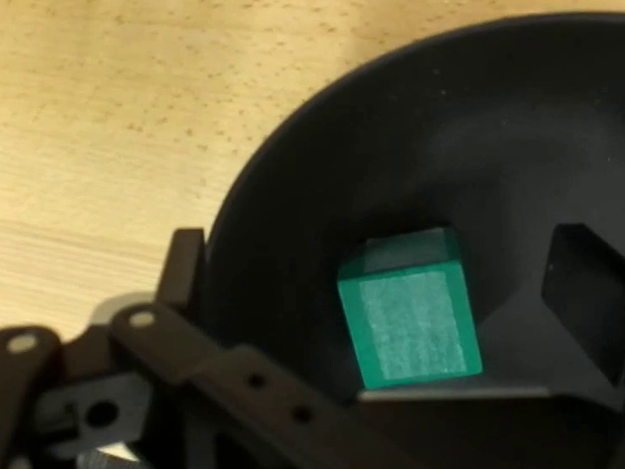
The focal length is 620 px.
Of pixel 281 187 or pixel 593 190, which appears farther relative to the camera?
pixel 593 190

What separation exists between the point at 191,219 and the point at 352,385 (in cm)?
8.7

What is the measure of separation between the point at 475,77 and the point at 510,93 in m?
0.019

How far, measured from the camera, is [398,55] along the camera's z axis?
129 mm

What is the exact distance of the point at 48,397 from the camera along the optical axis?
9.5 centimetres

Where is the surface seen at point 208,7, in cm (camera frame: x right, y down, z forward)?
(-3.4, -7.5, 20.2)

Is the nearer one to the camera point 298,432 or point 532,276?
point 298,432

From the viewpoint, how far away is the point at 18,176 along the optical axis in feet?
0.836

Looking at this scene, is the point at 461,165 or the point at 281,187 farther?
the point at 461,165

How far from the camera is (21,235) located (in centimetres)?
26.8

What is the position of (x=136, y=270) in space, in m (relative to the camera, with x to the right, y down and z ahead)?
(-0.074, 0.015, 0.257)

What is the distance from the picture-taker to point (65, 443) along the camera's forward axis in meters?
0.108

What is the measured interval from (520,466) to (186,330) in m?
0.057

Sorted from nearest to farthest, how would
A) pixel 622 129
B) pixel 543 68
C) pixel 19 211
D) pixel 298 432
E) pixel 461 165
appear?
1. pixel 298 432
2. pixel 543 68
3. pixel 622 129
4. pixel 461 165
5. pixel 19 211

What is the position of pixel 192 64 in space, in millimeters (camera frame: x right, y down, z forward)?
(-42, -58, 212)

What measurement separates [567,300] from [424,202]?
6.3 cm

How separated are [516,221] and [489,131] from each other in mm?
31

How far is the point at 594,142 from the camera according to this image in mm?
182

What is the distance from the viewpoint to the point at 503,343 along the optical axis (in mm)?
218

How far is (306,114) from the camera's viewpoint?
140 millimetres

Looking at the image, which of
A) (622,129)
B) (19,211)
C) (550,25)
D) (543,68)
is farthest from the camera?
(19,211)

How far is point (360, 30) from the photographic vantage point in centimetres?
19.1

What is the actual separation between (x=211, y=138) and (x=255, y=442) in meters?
0.155
